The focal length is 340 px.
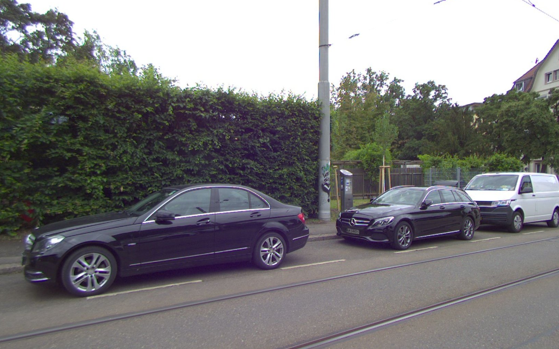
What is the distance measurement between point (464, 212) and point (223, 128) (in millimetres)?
7281

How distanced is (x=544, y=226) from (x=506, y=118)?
1801cm

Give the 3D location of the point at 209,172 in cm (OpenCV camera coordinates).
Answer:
(-196, -4, 945)

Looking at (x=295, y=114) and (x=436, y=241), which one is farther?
(x=295, y=114)

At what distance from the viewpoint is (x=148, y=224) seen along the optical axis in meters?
4.82

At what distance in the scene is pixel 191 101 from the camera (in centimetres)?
902

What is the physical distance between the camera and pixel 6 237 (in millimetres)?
6828

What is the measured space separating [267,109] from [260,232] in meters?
5.78

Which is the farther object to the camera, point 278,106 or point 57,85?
point 278,106

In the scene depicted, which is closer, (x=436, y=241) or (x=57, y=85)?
(x=57, y=85)

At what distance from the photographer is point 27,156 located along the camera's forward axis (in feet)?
24.8

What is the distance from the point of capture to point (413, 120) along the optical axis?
51.0 metres

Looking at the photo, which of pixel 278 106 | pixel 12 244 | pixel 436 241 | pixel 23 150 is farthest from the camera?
pixel 278 106

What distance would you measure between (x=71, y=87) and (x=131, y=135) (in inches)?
73.7

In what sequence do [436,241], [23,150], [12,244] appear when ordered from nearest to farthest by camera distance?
[12,244]
[23,150]
[436,241]

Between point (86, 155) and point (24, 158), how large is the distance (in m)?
1.42

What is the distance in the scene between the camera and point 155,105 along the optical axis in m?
8.45

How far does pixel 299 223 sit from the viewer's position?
626 centimetres

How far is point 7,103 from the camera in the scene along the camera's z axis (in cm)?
707

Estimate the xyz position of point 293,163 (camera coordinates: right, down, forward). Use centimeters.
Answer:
(45, -34, 1092)

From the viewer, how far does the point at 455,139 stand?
39882mm

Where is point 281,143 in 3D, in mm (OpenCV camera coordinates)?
(55, -951, 10758)

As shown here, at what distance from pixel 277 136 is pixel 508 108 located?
22215 millimetres
